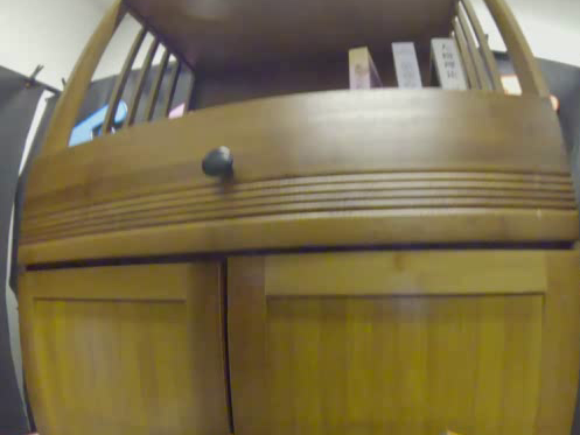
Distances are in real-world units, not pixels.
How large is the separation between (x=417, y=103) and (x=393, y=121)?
0.029 m

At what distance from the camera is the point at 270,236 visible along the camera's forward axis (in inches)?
10.57

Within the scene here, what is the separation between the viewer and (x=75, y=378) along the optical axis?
293 mm

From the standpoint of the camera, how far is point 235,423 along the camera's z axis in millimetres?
244

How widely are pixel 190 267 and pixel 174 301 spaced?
0.033 metres

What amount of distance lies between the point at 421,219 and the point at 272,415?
0.640 ft

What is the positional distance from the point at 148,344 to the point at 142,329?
1.5 cm

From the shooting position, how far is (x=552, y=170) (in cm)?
23.4

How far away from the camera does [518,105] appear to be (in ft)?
0.848

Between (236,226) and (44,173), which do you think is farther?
(44,173)

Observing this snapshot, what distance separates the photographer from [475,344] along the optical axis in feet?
0.719

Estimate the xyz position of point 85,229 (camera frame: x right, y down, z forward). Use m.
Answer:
(-0.196, 0.002, 0.323)

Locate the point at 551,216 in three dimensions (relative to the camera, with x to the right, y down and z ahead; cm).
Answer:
(18.5, -1.1, 22.3)

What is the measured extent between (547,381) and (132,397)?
339mm

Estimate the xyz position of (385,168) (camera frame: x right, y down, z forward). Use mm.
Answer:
(67, -42, 263)

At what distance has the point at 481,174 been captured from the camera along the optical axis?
0.245 m

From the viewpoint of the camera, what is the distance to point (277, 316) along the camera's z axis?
0.258 m

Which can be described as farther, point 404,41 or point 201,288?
point 404,41

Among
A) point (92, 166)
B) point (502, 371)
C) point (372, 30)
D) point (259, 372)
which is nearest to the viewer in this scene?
point (502, 371)

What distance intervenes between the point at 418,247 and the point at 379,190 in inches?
2.08

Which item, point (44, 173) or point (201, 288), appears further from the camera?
point (44, 173)

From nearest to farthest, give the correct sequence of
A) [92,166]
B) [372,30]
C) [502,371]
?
[502,371] → [92,166] → [372,30]

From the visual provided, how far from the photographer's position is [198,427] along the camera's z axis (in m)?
0.246
